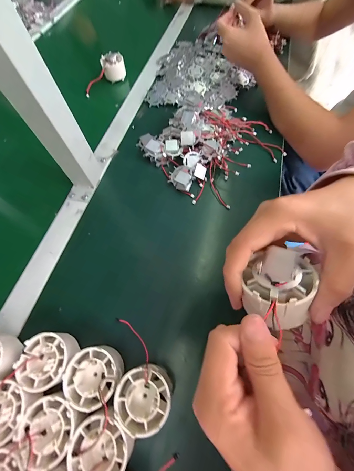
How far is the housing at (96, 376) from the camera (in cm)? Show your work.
Edge pixels: (90, 346), (90, 413)
Actual size ≈ 6.9 cm
Size in pixels = 413 - 346 = 67 px
Focal length ≈ 200 px
Distance = focal length × actual size / size in pixels = 200 × 6.9 / 67 = 20.6 cm
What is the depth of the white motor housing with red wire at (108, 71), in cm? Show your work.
Edge pixels: (85, 90), (126, 71)
Actual size ≈ 10.5 cm
Size in pixels = √((126 - 85)² + (90 - 71)²) = 45 px
Distance = focal length × actual size / size in pixels = 200 × 10.5 / 45 = 46.7 cm
